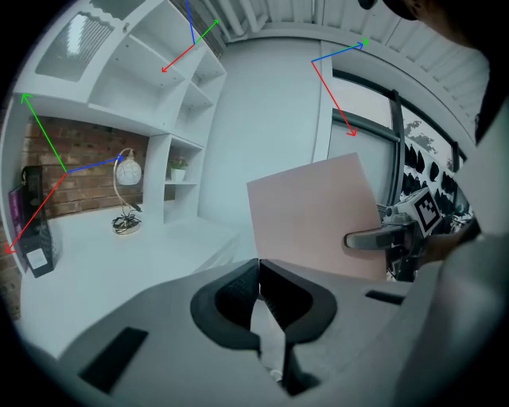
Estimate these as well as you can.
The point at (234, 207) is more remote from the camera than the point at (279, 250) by 72 cm.
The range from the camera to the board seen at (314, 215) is 20 cm.
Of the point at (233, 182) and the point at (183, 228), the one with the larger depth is the point at (233, 182).
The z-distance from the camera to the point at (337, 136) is 94 cm.
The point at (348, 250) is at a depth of 17 cm.
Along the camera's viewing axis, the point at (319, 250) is 19 cm out.
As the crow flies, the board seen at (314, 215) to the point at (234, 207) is 78 cm.
